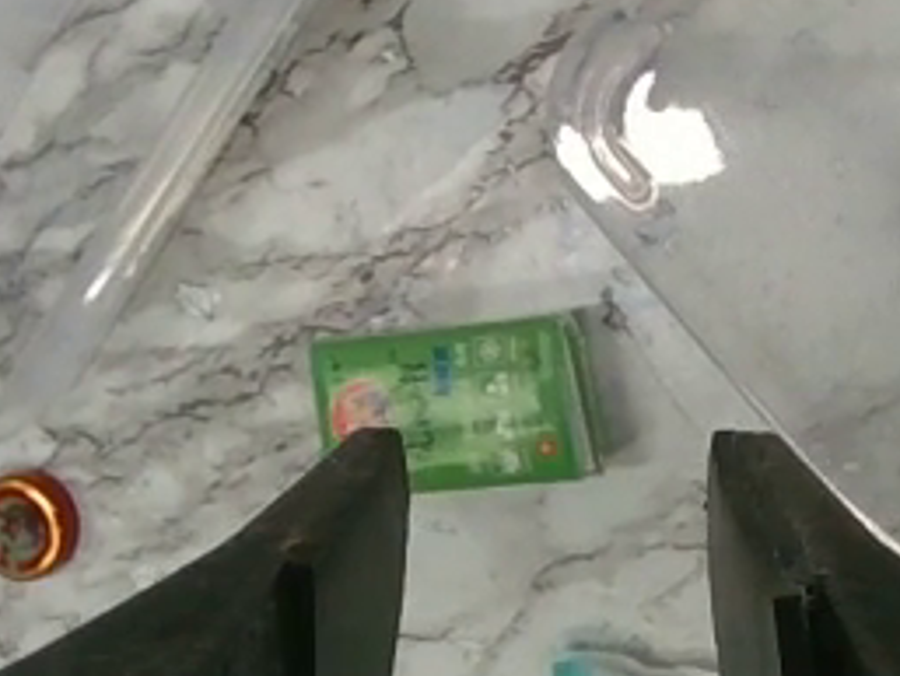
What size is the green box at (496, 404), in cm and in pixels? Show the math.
Real size ≈ 5.7 cm
Endpoints: (320, 422), (592, 395)
Apparent size = √((592 - 320)² + (422 - 395)²) = 273 px
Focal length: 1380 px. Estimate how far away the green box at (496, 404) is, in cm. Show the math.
Depth = focal length × real size / apparent size = 1380 × 5.7 / 273 = 28.8 cm
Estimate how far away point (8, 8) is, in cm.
32.3
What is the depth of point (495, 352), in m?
0.276
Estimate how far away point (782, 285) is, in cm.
28.0
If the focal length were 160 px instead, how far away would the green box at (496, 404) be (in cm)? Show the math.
Depth = focal length × real size / apparent size = 160 × 5.7 / 273 = 3.3 cm
